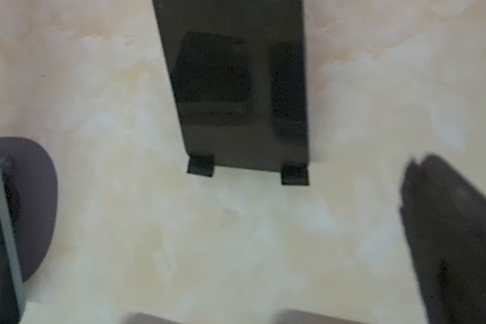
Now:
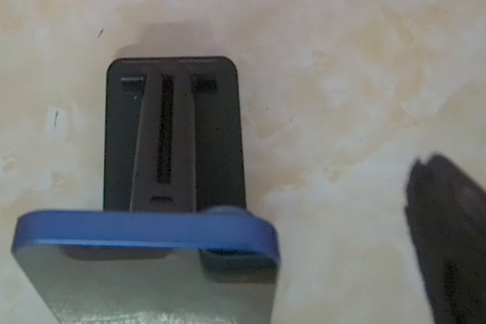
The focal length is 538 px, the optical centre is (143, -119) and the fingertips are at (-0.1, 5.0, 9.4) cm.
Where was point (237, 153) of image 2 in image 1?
[299, 38]
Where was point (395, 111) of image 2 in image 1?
[426, 11]
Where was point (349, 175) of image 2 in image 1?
[388, 55]
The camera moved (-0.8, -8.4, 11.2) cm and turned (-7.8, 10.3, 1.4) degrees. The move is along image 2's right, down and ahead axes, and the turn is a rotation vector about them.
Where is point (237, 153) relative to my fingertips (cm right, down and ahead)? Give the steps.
Same point in image 1: (299, 38)
Lens distortion: small
With the camera's turn undone = (299, 38) rotated by (7.8, -10.3, -1.4) degrees = (198, -45)
Shift in y = -45 - 153 = -198 px
Pixels from centre = -45 - (-119) = 74 px
Depth = (focal length * move down - pixels from centre * move ahead) / shift = (538 * (-8.4) - 74 * 11.2) / (-198) = (-4519.2 - 828.8) / (-198) = -5348 / (-198) = 27.0 cm
Right of the camera ~ 4.7 cm
Down from the camera ~ 12.7 cm
Offset = (right, down, depth) - fingertips = (4.7, 12.7, 27.0) - (-0.1, 5.0, 9.4) = (4.8, 7.7, 17.6) cm
If I closed now, would that point be between the fingertips? no
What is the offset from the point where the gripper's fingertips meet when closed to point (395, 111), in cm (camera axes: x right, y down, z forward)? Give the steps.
Same point in image 1: (426, 11)
Lens distortion: small
With the camera's turn undone = (426, 11) rotated by (7.8, -10.3, -1.4) degrees = (309, -76)
Shift in y = -76 - 111 = -187 px
Pixels from centre = -76 - (-119) = 43 px
Depth = (focal length * move down - pixels from centre * move ahead) / shift = (538 * (-8.4) - 43 * 11.2) / (-187) = (-4519.2 - 481.6) / (-187) = -5000.8 / (-187) = 26.7 cm
Right of the camera ~ 12.5 cm
Down from the camera ~ 10.7 cm
Offset = (right, down, depth) - fingertips = (12.5, 10.7, 26.7) - (-0.1, 5.0, 9.4) = (12.6, 5.7, 17.3) cm
If I closed now, would that point be between the fingertips? no
